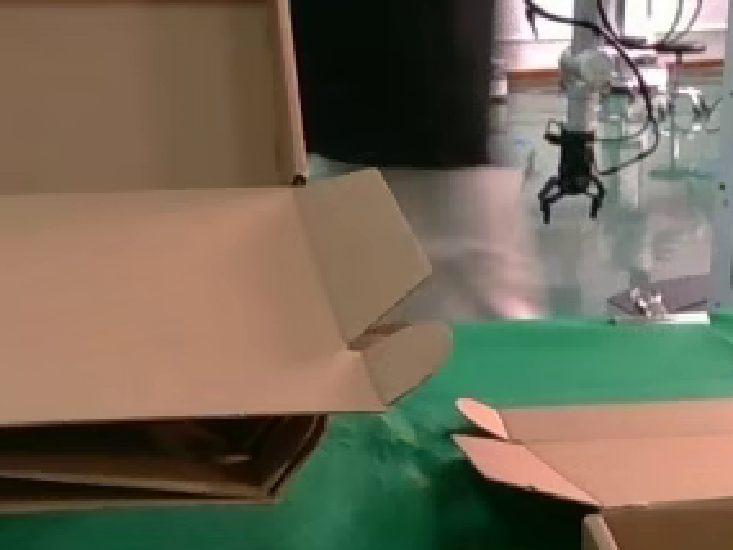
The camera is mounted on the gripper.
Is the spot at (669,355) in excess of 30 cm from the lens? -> Yep.
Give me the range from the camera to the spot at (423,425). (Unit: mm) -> Roughly 602 mm.
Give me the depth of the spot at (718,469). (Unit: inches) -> It's 18.2 in away.
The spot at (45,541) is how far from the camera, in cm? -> Somewhere near 48.6 cm.
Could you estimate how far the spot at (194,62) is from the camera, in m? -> 0.682 m.
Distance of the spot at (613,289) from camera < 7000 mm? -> Yep.
